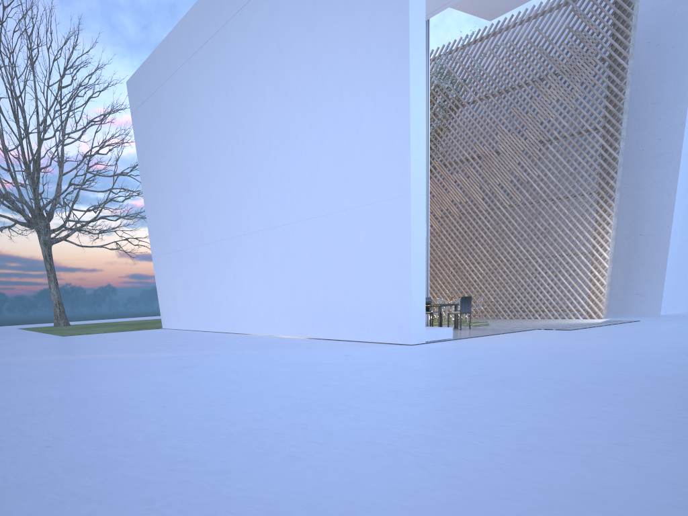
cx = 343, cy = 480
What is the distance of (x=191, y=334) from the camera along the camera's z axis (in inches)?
358

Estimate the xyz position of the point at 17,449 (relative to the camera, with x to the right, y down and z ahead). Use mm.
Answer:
(-1345, -126, 2280)

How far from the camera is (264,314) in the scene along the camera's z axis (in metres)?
7.93

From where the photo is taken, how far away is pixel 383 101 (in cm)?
520

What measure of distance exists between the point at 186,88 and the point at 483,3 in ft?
14.2

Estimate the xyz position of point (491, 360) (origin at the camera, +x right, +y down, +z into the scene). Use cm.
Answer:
(113, -92, 424)

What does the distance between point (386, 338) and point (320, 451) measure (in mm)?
4172

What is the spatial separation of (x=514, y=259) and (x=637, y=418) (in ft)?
24.3

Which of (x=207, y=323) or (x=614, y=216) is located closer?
(x=614, y=216)

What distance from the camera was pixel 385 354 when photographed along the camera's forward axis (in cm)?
499

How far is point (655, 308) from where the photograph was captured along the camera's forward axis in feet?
27.2

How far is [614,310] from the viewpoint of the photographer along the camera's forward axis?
8.78 metres

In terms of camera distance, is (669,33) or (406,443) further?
(669,33)

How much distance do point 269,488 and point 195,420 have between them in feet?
3.78

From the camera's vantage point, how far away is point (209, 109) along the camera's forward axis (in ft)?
25.8

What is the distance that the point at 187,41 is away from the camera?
26.1ft

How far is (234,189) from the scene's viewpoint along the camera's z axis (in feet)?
25.6

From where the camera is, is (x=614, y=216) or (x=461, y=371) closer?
(x=461, y=371)

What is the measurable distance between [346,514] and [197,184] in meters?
9.00

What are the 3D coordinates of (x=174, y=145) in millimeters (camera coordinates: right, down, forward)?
(-2785, -5496, 9075)

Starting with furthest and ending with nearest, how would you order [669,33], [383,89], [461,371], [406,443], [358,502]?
[669,33] > [383,89] > [461,371] > [406,443] > [358,502]

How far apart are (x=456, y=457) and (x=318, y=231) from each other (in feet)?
17.8

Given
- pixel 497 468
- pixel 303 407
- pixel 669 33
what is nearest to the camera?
pixel 497 468
